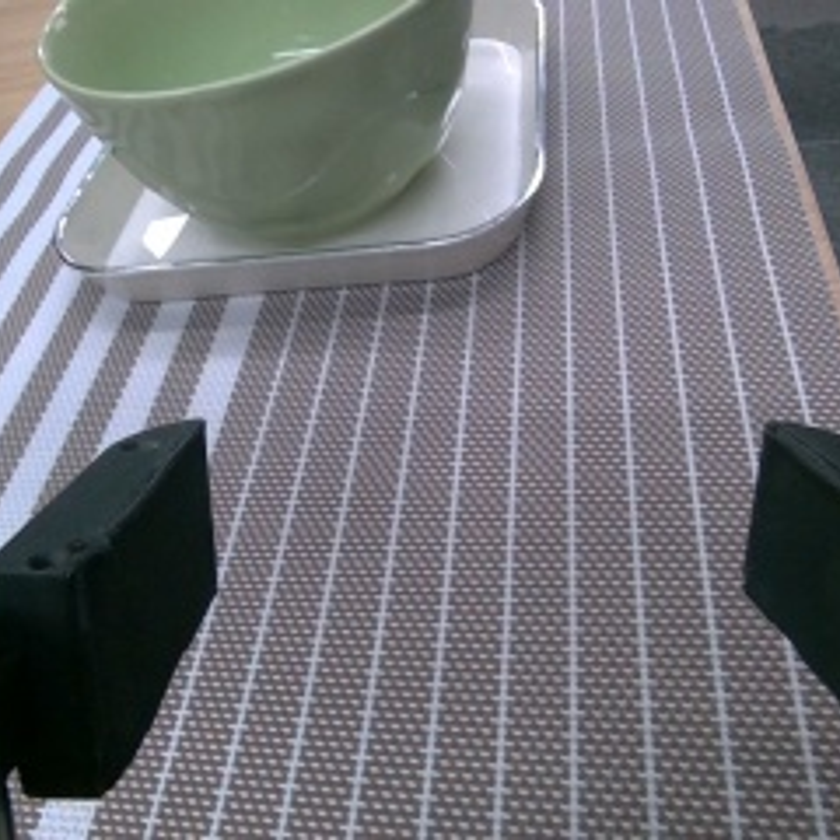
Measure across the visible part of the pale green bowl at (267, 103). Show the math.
Actual size ≈ 9.3 cm
Edges: (85, 119), (446, 119)
Apparent size = 446 - 85 = 361 px
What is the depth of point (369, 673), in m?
0.15
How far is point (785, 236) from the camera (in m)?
0.20
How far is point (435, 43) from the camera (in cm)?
18.8
